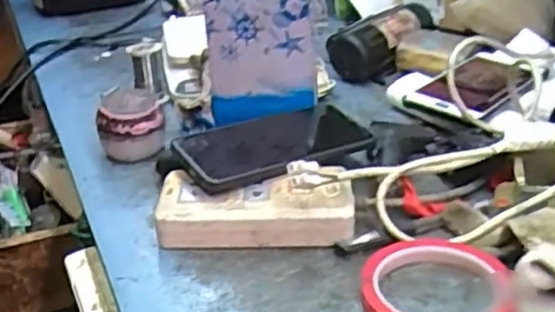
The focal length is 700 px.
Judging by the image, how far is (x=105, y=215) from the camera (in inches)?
23.49

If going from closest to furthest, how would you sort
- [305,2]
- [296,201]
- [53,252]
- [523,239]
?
[523,239] < [296,201] < [305,2] < [53,252]

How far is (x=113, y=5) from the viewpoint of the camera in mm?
1108

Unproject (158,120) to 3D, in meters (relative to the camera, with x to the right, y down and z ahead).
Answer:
(-0.111, -0.033, 0.646)

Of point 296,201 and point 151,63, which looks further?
point 151,63

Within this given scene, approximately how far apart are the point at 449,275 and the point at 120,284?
0.233 metres

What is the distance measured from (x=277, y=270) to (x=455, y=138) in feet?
0.704

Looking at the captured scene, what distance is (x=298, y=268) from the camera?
503mm

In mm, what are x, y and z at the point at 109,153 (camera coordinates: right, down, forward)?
(-160, -2, 655)

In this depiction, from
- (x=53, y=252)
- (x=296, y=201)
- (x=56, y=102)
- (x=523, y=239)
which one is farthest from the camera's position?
(x=56, y=102)

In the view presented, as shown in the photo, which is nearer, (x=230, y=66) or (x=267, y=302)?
(x=267, y=302)

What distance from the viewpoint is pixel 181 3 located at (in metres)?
0.984

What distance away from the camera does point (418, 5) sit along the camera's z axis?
863 mm

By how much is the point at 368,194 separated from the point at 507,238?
0.111 m

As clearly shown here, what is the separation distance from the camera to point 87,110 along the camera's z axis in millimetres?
788

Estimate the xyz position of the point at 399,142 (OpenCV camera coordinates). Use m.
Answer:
(0.106, -0.011, 0.614)

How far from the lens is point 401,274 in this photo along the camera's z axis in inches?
19.47

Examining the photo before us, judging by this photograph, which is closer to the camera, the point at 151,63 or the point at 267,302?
the point at 267,302

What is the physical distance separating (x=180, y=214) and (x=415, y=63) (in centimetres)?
37.3

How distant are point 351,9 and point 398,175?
18.67 inches

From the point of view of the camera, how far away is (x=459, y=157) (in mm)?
562

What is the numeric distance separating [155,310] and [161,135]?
0.719 feet

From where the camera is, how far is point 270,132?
0.661 meters
